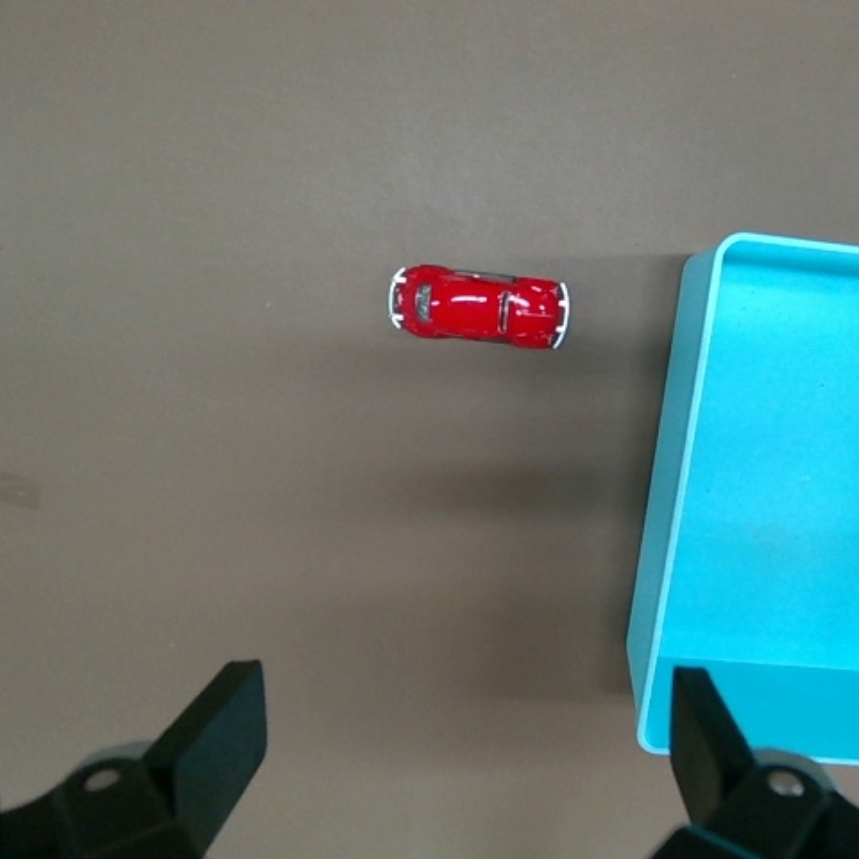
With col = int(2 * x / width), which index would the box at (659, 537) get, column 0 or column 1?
column 1
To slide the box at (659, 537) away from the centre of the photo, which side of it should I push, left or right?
left
